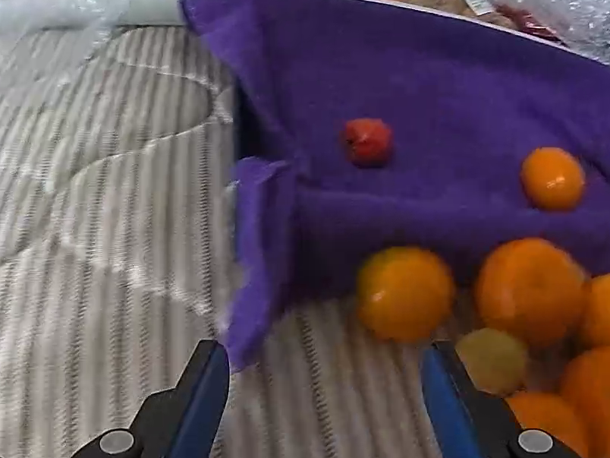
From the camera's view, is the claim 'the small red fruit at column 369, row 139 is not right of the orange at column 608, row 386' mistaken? No.
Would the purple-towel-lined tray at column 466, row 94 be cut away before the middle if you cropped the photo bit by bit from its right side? Yes.
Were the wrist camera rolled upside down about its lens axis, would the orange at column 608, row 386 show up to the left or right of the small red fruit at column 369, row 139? Left.
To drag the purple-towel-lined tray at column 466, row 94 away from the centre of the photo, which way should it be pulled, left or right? Right.
